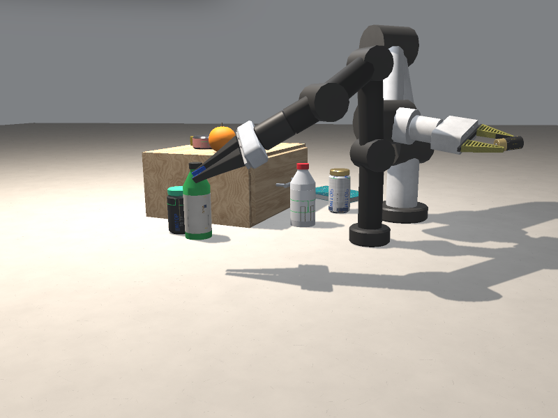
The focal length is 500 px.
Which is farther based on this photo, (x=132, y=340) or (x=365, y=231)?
(x=365, y=231)

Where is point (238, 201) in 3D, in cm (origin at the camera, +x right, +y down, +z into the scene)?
(-10.1, -1.8, 124.2)

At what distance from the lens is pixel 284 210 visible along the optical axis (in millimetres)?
1432

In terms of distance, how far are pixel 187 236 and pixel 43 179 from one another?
3.788 feet

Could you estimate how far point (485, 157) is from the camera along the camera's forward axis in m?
2.613

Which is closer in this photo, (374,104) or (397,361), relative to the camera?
(397,361)

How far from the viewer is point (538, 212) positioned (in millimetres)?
1377

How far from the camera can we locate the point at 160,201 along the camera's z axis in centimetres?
134.3

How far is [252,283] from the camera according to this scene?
87.7 centimetres

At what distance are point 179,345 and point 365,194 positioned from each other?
1.844 feet

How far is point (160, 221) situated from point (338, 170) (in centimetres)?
49.5

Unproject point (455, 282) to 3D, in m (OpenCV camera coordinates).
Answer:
(0.306, 0.128, 0.871)

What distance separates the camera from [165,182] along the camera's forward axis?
1.323 meters

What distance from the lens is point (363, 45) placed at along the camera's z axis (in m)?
1.308

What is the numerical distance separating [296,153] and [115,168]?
3.903ft

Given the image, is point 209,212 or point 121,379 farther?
point 209,212

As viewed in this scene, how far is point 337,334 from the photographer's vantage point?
68.5cm

